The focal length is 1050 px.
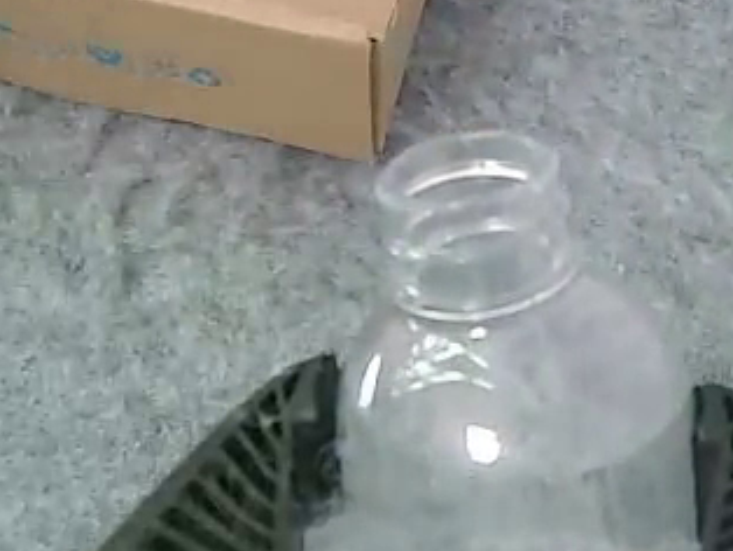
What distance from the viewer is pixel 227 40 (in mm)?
226

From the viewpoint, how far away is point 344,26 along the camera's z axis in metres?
0.216

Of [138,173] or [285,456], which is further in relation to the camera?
[138,173]

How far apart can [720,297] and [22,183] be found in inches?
6.69

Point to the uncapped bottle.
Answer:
[470, 236]

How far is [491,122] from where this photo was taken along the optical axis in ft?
0.888

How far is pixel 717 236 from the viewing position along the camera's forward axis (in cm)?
25.6

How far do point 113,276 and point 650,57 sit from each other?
14.8 centimetres

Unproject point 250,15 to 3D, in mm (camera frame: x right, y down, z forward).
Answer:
(-23, -53, 218)

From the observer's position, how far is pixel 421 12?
0.276 metres

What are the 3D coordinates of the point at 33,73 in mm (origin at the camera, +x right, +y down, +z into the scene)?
(-78, -48, 265)

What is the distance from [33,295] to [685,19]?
0.181m

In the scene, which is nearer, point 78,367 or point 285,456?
point 285,456

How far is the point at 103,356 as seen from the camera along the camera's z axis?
0.249 m

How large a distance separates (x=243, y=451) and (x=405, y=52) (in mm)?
160

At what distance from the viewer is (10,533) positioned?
0.771 ft

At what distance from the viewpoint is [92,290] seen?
25.5cm
